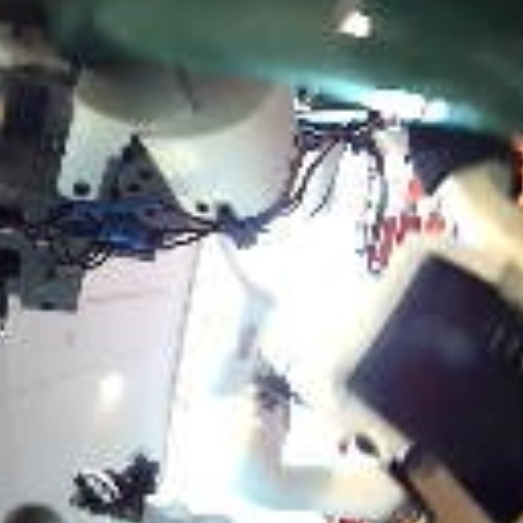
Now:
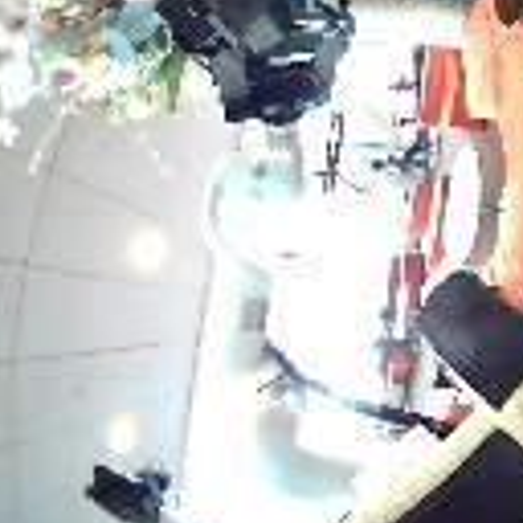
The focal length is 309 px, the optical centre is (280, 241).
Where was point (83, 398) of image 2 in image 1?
[75, 351]
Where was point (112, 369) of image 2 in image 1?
[104, 321]
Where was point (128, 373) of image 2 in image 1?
[120, 325]
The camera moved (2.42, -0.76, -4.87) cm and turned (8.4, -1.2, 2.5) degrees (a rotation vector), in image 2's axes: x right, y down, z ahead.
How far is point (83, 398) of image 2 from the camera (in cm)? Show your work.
Match in image 1: (75, 351)
Lens distortion: too large to triangulate
Depth ~ 189.6 cm
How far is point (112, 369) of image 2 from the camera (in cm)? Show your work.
Match in image 1: (104, 321)
Lens distortion: too large to triangulate
Depth ~ 217.2 cm
